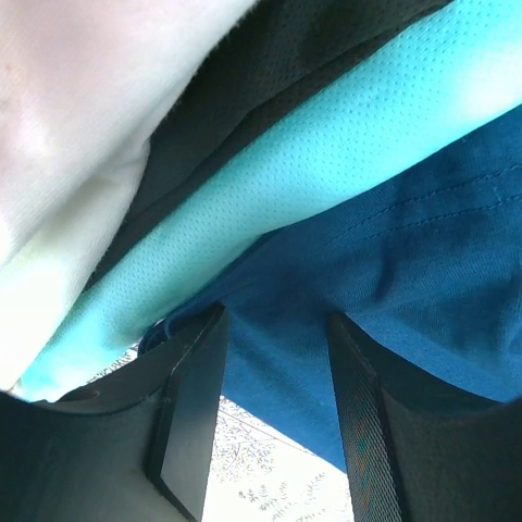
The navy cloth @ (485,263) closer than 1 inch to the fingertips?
No.

